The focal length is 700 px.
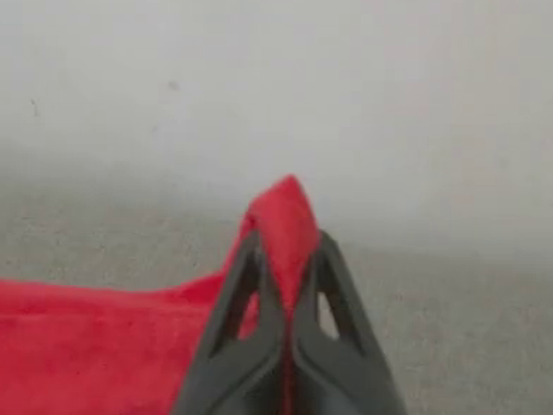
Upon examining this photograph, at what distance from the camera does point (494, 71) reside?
0.49 m

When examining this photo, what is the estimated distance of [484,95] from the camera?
50.6cm

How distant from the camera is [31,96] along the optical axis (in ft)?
1.92

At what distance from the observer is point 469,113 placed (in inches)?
20.41

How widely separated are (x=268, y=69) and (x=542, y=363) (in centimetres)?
27.7

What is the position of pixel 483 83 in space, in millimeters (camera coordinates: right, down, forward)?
(149, -90, 499)

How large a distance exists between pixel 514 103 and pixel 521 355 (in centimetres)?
18.4

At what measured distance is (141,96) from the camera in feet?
1.85

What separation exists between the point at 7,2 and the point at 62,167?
16.1 centimetres

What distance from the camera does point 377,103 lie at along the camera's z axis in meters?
0.53

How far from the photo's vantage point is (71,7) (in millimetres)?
520

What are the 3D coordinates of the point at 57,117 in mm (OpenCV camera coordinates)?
(-188, -77, 596)

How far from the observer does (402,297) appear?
0.45m

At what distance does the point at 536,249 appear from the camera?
1.948ft

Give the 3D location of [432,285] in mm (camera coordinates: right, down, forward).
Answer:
(102, 51, 465)
